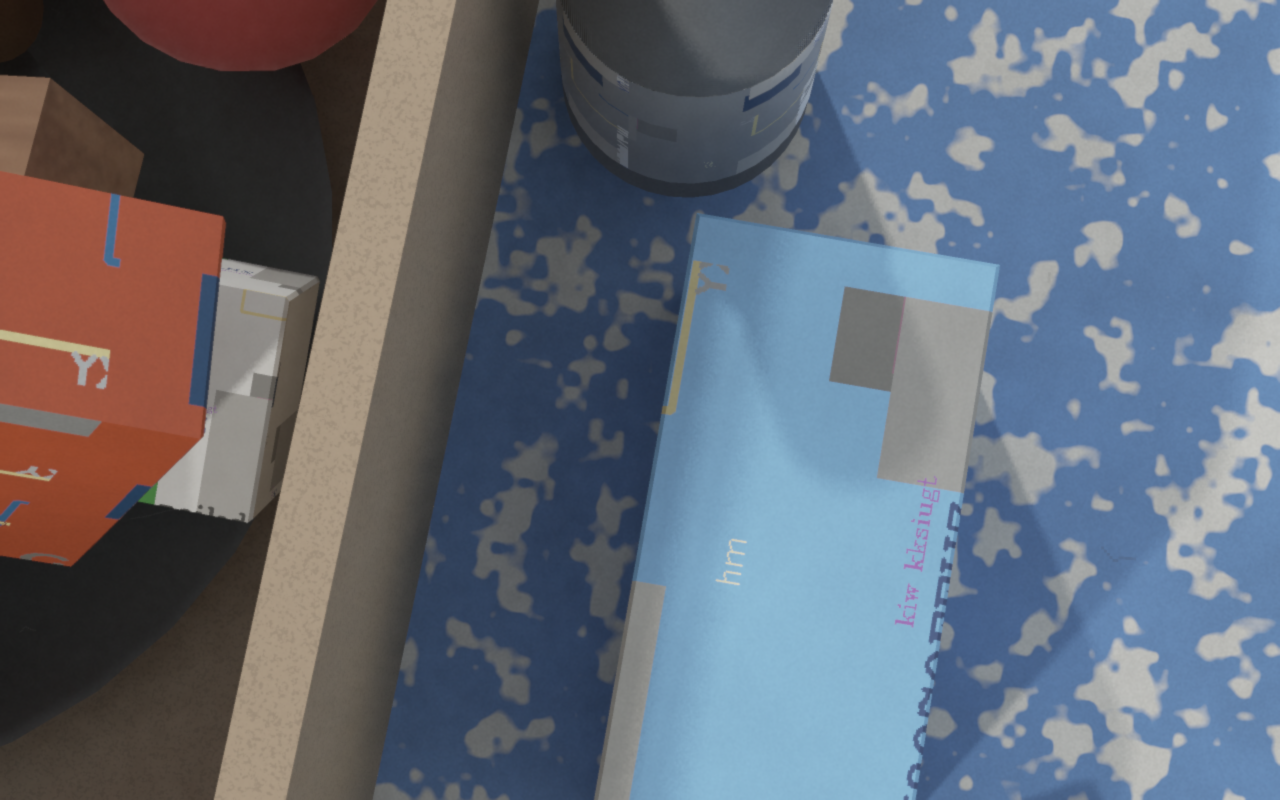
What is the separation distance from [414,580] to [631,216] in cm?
9.8

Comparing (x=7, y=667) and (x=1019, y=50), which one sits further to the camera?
(x=1019, y=50)

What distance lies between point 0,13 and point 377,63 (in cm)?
15.2

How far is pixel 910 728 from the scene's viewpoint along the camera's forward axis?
1.943 feet

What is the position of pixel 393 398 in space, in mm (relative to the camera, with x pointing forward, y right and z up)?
(547, -45, 0)

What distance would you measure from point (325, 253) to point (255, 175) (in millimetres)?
26

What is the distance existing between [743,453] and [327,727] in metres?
0.108

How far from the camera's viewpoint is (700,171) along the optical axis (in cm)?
66.4

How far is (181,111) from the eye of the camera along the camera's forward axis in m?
0.677

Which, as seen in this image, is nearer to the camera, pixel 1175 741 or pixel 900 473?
pixel 900 473

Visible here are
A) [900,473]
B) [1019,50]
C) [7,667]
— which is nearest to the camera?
[900,473]

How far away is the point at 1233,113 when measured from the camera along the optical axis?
69.4 cm

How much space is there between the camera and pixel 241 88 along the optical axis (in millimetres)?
671

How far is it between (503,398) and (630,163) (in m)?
0.062

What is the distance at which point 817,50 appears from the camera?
0.623 meters

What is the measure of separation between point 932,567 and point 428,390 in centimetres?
10.9

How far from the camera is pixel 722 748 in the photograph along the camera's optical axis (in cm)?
59.1

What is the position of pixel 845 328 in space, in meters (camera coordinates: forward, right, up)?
(0.604, 0.042, 0.014)

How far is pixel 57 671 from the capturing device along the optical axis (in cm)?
64.8

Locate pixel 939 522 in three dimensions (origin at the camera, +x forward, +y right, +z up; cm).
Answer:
(59.9, 6.0, -2.5)

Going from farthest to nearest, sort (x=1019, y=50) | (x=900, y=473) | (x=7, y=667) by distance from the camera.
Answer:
(x=1019, y=50) → (x=7, y=667) → (x=900, y=473)

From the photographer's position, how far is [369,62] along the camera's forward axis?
692 millimetres

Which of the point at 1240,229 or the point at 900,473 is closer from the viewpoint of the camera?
the point at 900,473
